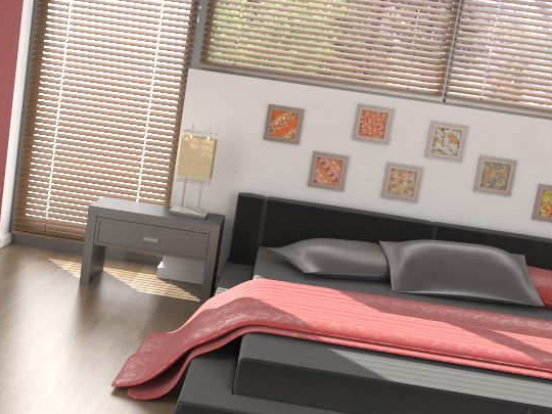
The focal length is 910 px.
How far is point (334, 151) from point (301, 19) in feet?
2.75

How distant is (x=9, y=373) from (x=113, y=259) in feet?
7.38

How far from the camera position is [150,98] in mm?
5394

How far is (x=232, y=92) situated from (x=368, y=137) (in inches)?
31.1

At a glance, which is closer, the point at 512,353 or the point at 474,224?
the point at 512,353

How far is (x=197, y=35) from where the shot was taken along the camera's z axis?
531 cm

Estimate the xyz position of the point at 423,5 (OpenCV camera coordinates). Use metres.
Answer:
(0.84, -1.15, 5.31)

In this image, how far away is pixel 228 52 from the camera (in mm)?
5284

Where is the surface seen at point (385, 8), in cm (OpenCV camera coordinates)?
(62, -113, 527)

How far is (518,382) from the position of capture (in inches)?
122

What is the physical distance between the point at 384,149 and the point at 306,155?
43 centimetres

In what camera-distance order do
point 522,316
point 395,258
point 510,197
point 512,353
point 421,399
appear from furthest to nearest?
point 510,197, point 395,258, point 522,316, point 512,353, point 421,399

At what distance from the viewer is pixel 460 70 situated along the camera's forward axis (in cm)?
531

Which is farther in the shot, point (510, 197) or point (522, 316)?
point (510, 197)

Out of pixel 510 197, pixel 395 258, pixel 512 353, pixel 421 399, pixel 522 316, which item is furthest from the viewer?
pixel 510 197

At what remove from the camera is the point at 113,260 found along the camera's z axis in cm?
545

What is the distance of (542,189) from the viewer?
5.09 m

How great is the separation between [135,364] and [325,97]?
2.15 metres

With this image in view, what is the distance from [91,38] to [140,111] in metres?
0.52

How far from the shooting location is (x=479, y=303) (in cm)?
434

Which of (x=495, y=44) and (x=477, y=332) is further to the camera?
(x=495, y=44)

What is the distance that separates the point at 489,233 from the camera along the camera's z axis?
4944 millimetres

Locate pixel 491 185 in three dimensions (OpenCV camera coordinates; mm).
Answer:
(1175, -116, 5095)
